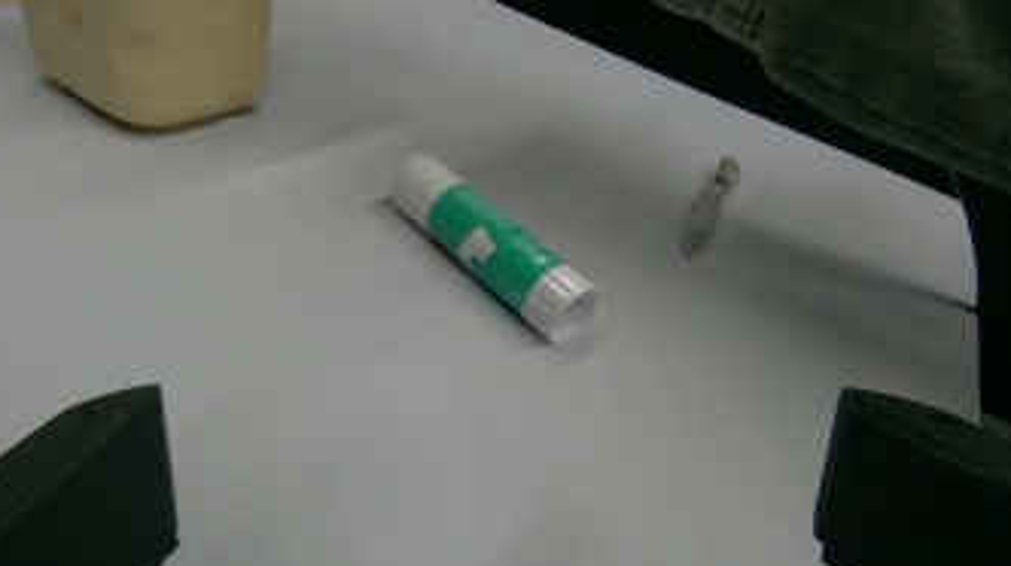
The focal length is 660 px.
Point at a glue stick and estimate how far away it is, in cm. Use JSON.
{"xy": [549, 296], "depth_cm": 23.1}
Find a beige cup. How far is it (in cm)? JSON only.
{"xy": [159, 59], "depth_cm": 26.1}
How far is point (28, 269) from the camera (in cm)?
20.7
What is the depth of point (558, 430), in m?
0.21
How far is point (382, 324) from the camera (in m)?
0.23
